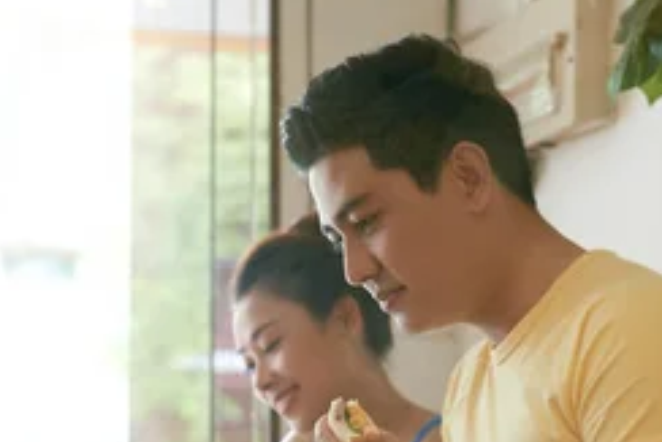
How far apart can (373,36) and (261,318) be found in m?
1.12

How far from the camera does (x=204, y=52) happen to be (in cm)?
327

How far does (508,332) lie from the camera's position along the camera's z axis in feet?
5.32

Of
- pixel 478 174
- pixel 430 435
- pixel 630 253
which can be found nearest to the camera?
pixel 478 174

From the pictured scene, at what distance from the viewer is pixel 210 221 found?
10.6 feet

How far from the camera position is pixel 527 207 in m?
1.65

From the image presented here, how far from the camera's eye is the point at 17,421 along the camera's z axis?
3.28m

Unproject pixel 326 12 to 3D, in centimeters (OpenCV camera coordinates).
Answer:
(-1, -38, 318)

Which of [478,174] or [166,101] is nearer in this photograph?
[478,174]

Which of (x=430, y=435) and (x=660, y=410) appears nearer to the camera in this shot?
(x=660, y=410)

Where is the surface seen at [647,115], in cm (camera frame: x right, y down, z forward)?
(43, -14, 240)

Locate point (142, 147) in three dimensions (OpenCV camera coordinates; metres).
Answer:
(-0.35, -0.14, 3.29)

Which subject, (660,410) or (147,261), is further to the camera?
(147,261)

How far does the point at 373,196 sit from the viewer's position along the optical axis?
165cm

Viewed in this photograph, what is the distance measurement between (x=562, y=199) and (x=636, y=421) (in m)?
1.32

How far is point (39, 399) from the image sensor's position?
3.29 m

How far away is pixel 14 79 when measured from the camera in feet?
11.0

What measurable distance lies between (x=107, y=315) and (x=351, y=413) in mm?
2046

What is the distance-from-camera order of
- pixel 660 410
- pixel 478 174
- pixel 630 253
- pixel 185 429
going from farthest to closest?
pixel 185 429
pixel 630 253
pixel 478 174
pixel 660 410

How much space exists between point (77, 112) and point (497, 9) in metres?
0.87

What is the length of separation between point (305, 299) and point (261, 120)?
1048 mm

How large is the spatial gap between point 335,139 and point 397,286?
0.15 metres

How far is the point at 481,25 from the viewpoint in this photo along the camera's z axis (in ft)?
10.0
